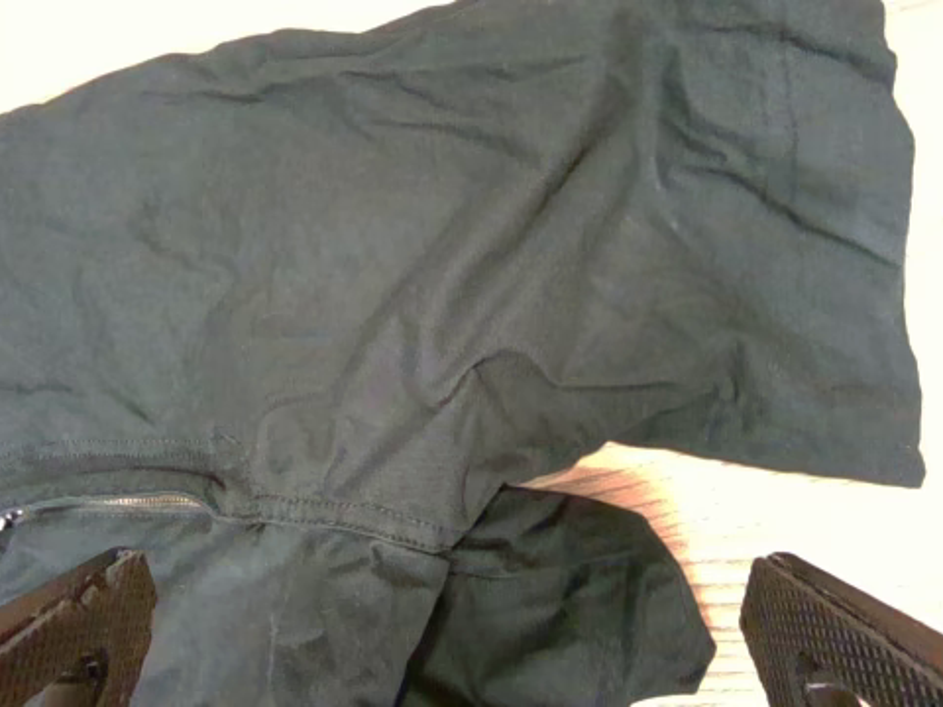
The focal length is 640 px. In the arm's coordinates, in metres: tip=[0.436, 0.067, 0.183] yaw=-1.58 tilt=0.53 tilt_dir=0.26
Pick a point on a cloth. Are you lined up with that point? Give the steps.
Cloth: at (415, 295)
Where the gripper would land: (515, 463)
Gap right in the picture ≈ -0.047 m
Gap up in the picture ≈ 0.076 m
Picture right, in the arm's axes = (cos(yaw), sin(yaw)) = (cos(-1.58), sin(-1.58)) = (-0.009, -1.000)
Picture up, in the arm's axes = (-sin(yaw), cos(yaw)) = (1.000, -0.009)
Move = gap right * picture right + gap up * picture up = -0.047 * (-0.009, -1.000) + 0.076 * (1.000, -0.009) = (0.076, 0.046) m
Target = tip + move = (0.436, 0.067) + (0.076, 0.046) = (0.512, 0.113) m
Distance to move = sqrt(0.076^2 + 0.046^2) = 0.089 m
Lined up (within 0.02 m)? 0.089 >= 0.02, so no
